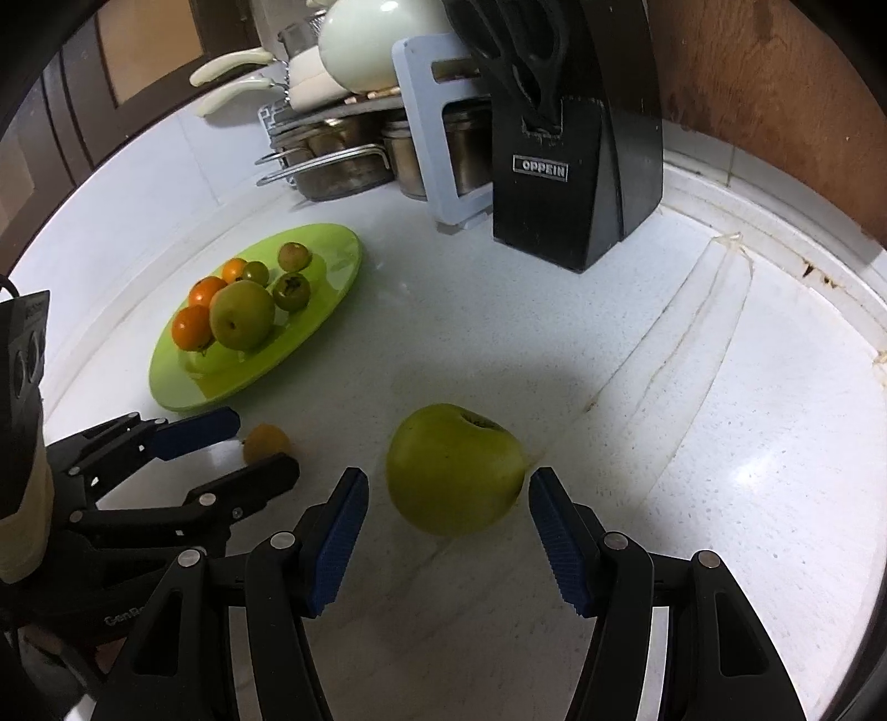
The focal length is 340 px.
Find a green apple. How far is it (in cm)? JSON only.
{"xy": [457, 469], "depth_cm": 10.2}
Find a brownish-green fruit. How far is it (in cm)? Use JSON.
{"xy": [291, 294], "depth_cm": 22.1}
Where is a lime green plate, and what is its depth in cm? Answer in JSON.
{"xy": [186, 381], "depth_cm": 20.9}
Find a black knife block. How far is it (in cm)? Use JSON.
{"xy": [577, 136], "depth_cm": 15.0}
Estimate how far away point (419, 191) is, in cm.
32.1
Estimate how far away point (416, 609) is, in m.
0.115
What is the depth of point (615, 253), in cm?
22.7
